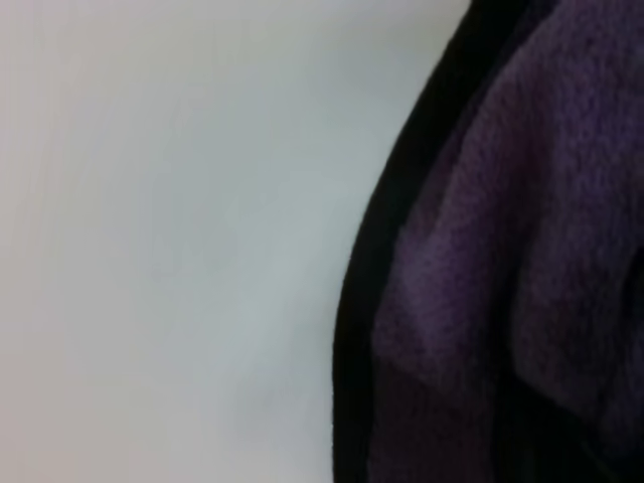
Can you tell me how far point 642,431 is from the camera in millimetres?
104

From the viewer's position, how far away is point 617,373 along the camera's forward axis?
4.11 inches

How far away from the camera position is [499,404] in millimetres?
114

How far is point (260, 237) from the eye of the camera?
0.135 metres

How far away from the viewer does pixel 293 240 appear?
0.437ft

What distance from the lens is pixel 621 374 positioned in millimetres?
103
